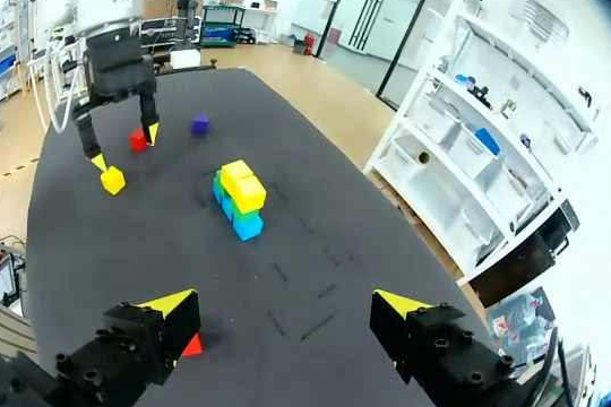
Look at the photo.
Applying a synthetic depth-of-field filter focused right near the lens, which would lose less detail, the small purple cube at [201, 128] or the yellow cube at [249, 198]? The yellow cube.
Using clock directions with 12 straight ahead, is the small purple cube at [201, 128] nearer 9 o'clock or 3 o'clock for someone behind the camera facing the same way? 9 o'clock.
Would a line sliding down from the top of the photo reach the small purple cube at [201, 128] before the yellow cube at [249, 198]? Yes.
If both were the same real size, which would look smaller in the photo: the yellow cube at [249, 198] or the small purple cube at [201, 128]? The small purple cube.
